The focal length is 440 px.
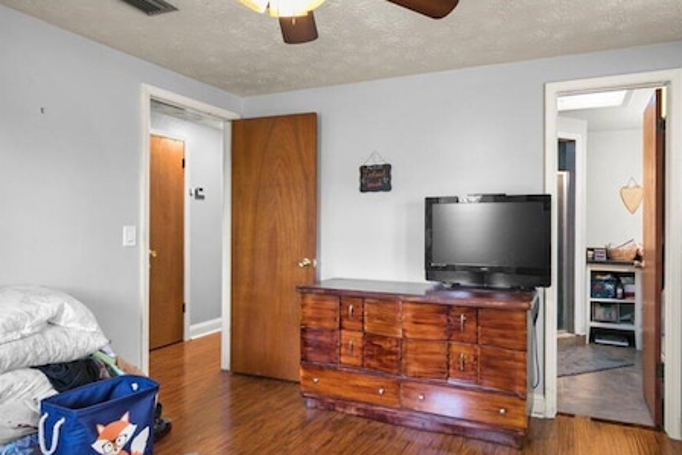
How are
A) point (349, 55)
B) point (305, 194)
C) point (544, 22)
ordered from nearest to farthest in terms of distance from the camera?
point (544, 22) → point (349, 55) → point (305, 194)

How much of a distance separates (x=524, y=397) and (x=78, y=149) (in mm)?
3054

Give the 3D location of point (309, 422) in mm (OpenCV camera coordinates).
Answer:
(-187, 1280, 2914)

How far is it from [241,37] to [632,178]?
4.58 meters

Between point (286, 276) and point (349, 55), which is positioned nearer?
point (349, 55)

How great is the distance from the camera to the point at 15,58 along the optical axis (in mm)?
2574

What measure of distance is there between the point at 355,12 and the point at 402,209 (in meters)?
1.50

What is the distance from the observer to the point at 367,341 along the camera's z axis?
2904mm

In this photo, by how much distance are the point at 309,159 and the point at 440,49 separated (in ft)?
4.47

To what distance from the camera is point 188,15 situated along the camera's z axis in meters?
2.48

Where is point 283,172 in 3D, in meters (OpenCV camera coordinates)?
(-0.45, -0.46, 3.71)

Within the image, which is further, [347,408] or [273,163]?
[273,163]

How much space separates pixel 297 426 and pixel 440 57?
8.58ft

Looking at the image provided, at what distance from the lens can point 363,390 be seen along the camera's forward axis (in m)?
2.91

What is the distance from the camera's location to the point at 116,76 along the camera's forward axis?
3.07m

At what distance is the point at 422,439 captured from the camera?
8.61 feet

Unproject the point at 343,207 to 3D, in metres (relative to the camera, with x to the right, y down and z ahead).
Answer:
(0.04, -0.16, 3.62)

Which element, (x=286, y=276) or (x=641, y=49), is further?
(x=286, y=276)

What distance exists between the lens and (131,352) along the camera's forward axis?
3.14 metres

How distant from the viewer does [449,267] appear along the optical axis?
2.93m

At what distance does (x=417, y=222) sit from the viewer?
3.29m

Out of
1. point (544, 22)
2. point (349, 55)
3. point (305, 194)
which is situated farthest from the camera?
point (305, 194)

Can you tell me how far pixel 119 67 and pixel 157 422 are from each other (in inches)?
90.5
